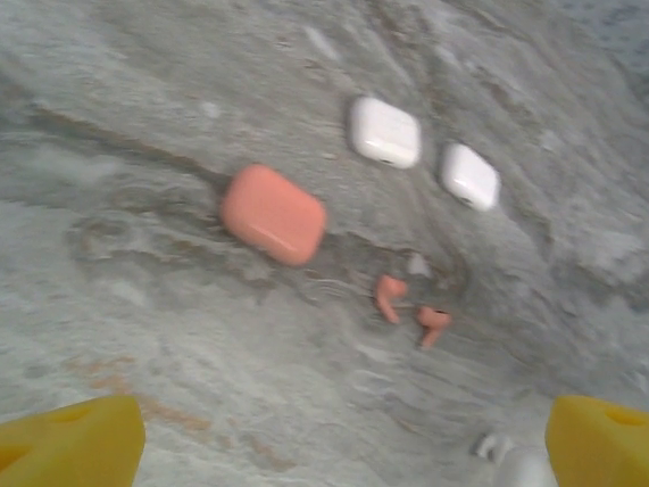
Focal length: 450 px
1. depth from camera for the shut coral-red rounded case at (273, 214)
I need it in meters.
About 0.248 meters
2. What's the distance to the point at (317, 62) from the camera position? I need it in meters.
About 0.323 meters
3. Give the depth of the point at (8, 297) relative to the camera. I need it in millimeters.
About 188 millimeters
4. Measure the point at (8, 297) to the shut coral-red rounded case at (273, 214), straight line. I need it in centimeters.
About 12.6 centimeters
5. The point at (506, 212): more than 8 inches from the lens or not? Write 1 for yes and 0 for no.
1
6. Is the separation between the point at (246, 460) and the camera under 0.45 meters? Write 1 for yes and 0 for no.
1
